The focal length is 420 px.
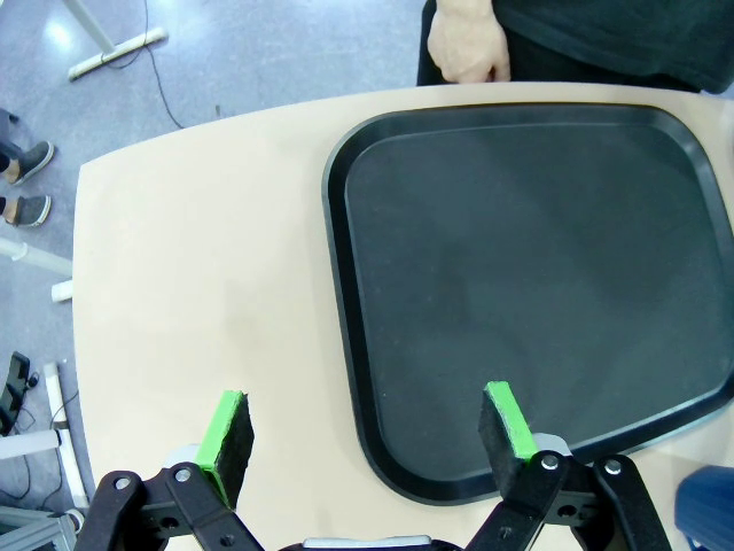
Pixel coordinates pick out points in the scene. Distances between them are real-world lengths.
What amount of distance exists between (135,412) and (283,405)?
113mm

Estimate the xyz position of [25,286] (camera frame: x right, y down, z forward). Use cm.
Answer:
(-129.3, 1.6, 119.7)

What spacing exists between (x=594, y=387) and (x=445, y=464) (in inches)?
4.60

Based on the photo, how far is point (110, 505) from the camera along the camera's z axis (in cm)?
7.4

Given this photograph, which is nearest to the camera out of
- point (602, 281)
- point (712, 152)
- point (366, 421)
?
point (366, 421)

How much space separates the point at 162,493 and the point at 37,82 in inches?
88.59

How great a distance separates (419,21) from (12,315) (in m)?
1.921

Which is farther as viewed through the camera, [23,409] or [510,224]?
[23,409]

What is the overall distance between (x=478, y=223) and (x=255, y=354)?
174mm

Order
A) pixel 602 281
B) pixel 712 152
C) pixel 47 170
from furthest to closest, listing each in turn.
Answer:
pixel 47 170
pixel 712 152
pixel 602 281

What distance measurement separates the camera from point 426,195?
277mm

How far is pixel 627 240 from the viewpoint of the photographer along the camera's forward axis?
271mm

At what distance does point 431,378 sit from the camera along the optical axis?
0.257 m

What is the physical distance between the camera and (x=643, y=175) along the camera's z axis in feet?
0.919

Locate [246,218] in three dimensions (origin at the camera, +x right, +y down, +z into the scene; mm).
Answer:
(-84, -44, 280)

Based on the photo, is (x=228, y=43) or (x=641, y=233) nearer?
(x=641, y=233)

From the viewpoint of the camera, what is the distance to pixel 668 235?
0.271 meters

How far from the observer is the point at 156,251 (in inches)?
10.91

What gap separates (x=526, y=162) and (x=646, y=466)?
252 mm

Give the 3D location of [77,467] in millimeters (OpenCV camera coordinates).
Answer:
(-981, 629, 1064)

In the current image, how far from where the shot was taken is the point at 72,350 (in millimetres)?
1151

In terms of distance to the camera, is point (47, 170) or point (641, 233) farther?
point (47, 170)

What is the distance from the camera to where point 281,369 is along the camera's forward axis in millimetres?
262
